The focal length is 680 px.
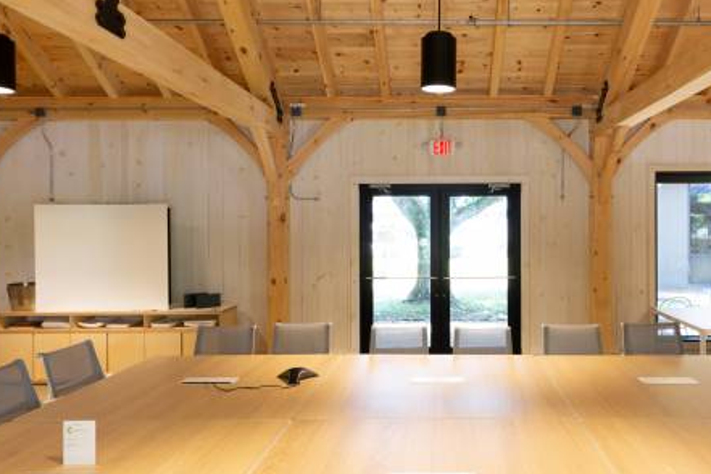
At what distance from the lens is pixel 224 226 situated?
25.8 feet

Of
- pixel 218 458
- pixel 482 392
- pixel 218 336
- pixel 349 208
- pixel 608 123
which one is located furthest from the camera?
pixel 349 208

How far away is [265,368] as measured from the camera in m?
4.31

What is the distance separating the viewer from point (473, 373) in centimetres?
400

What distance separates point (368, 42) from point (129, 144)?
123 inches

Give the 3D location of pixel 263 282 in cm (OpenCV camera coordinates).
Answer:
(-100, 52, 782)

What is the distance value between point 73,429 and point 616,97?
5.50m

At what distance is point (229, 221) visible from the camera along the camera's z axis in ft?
25.8

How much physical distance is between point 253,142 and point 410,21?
96.8 inches

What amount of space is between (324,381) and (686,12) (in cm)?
455

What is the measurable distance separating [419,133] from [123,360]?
392 centimetres

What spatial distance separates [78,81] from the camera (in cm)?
765

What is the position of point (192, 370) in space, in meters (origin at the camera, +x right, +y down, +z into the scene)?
(-0.98, 0.82, 4.34)

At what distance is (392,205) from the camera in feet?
25.3

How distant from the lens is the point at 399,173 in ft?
25.0

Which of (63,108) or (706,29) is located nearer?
(706,29)

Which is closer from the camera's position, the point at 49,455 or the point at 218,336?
the point at 49,455

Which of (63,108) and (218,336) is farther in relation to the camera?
(63,108)

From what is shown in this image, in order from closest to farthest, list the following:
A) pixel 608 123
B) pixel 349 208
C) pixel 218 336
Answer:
pixel 218 336, pixel 608 123, pixel 349 208

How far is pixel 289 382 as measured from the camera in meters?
3.82

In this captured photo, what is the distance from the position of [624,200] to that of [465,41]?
2.62 m

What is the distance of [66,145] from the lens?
26.6ft

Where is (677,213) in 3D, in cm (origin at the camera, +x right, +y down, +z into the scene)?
(375, -27, 745)
